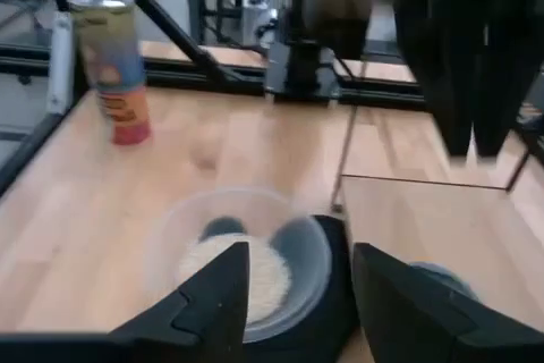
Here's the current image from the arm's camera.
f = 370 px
side-to-side offset of the orange-print tin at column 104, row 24 from fingertips
[inches] 7.5 inches to the left
Project the fingertip-to-orange-print tin vector onto the approach axis: how long is it (inches)? 13.7 inches
Using the camera on my hand, how far up or down is the orange-print tin from where I point (inches)? 3.9 inches up
